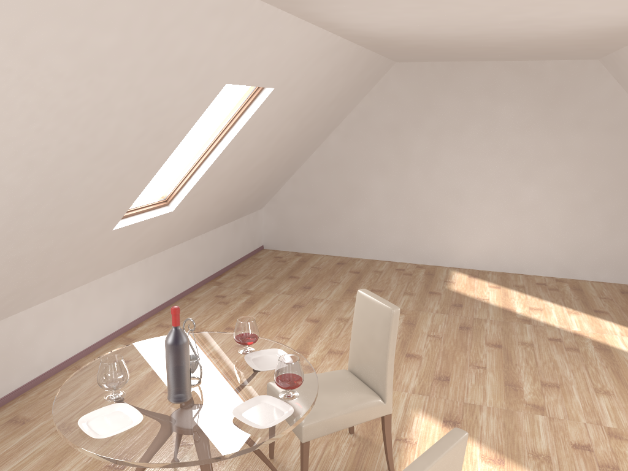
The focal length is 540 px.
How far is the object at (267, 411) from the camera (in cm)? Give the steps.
Edge pixels: (232, 413), (293, 408)
True span: about 25.8 cm
Apparent span = sqrt((293 - 232)^2 + (413 - 408)^2) = 61 px
Depth = focal length * true span / apparent span = 540 * 25.8 / 61 = 228.4 cm
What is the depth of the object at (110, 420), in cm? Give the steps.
Edge pixels: (83, 431), (137, 409)
True span: about 23.9 cm
Apparent span = sqrt((137 - 83)^2 + (431 - 409)^2) = 58 px
Depth = focal length * true span / apparent span = 540 * 23.9 / 58 = 222.5 cm
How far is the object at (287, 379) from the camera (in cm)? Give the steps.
Edge pixels: (289, 354), (289, 400)
True span: about 20.9 cm
Apparent span = 400 - 354 = 46 px
Depth = focal length * true span / apparent span = 540 * 20.9 / 46 = 245.3 cm
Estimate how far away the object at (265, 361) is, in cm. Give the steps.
Edge pixels: (244, 359), (286, 352)
True span: about 21.6 cm
Apparent span = sqrt((286 - 244)^2 + (359 - 352)^2) = 43 px
Depth = focal length * true span / apparent span = 540 * 21.6 / 43 = 271.3 cm
